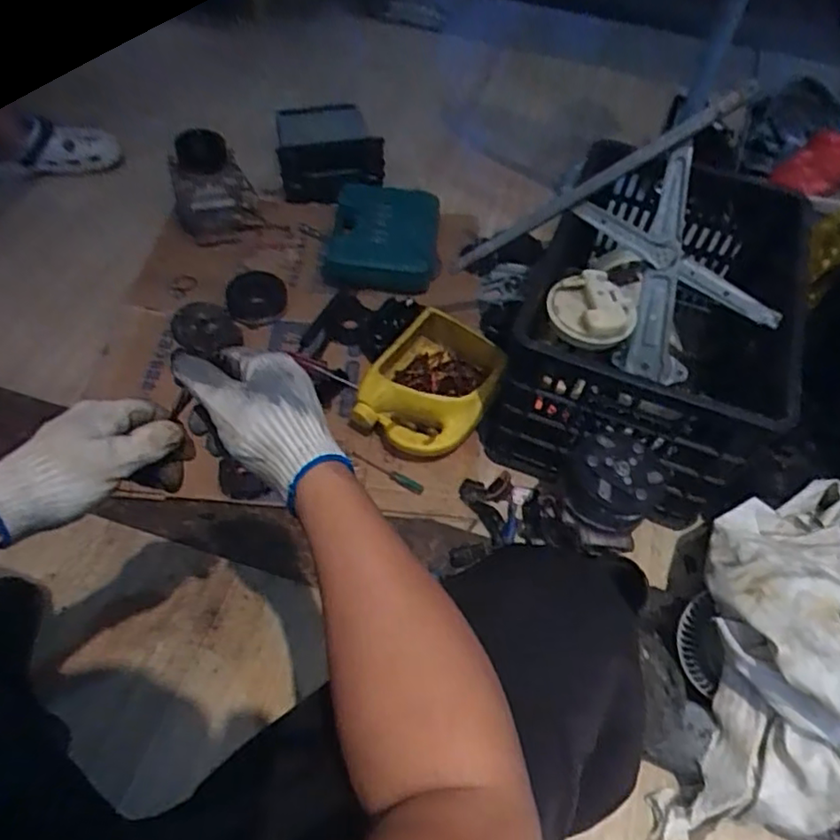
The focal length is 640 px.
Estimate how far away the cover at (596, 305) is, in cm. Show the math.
Edge pixels: (546, 311), (637, 311)
Real span ≈ 12.0 cm
Span in pixels = 637 - 546 = 91 px
Depth = focal length × real span / span in pixels = 640 × 12.0 / 91 = 84.4 cm
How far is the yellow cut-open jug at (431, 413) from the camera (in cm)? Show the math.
Edge pixels: (468, 327), (392, 448)
Real span ≈ 21.5 cm
Span in pixels = √((468 - 392)² + (448 - 327)²) = 143 px
Depth = focal length × real span / span in pixels = 640 × 21.5 / 143 = 96.2 cm
